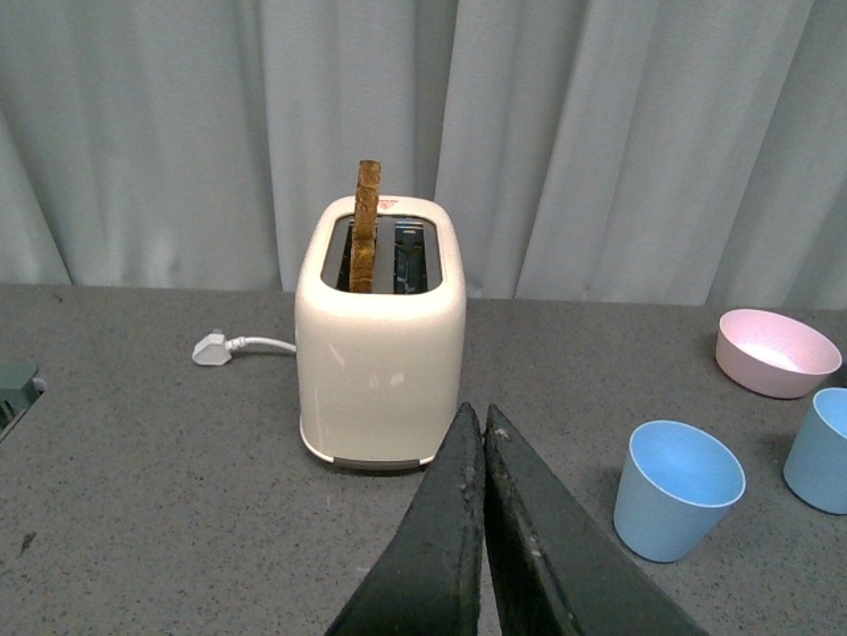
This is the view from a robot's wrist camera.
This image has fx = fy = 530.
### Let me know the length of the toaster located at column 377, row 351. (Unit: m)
0.252 m

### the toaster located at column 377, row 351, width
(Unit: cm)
12.2 cm

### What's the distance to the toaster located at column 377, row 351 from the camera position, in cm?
36.9 cm

